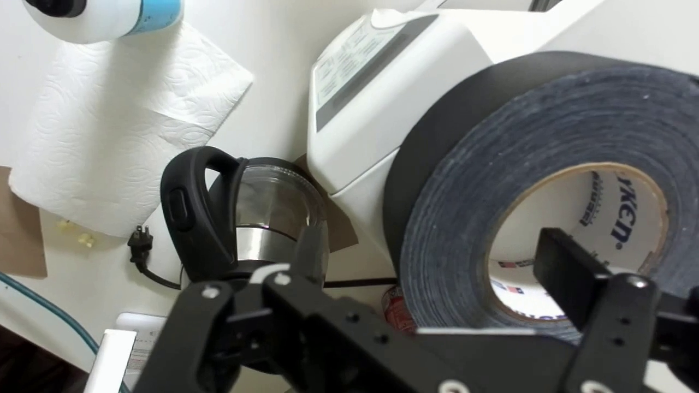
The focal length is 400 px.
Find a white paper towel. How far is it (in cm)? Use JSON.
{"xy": [142, 91], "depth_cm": 45.5}
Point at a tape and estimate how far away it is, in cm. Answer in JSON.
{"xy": [554, 145], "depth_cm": 13.9}
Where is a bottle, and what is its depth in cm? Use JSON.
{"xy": [81, 21], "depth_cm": 26.3}
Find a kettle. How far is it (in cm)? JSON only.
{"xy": [241, 222], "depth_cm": 37.5}
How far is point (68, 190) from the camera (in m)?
0.479
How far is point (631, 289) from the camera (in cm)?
11.1
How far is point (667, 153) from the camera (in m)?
0.143
